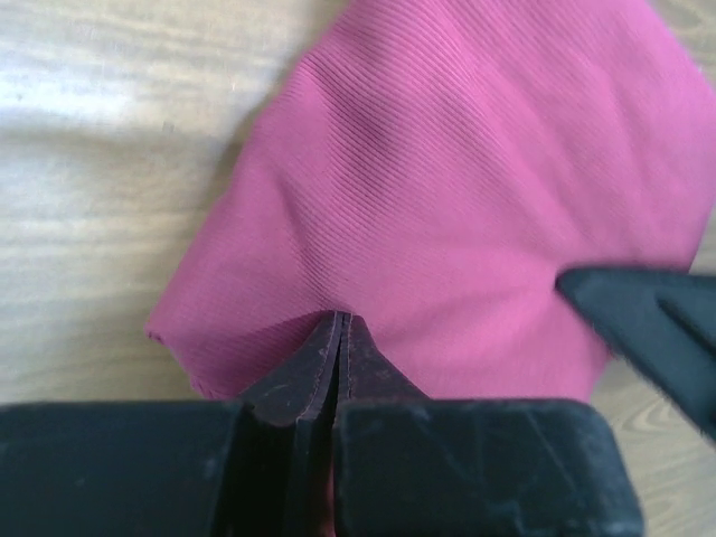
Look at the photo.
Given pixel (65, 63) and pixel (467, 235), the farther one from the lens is pixel (467, 235).
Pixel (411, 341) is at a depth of 15.5 centimetres.
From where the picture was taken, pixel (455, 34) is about 13.2 centimetres away.
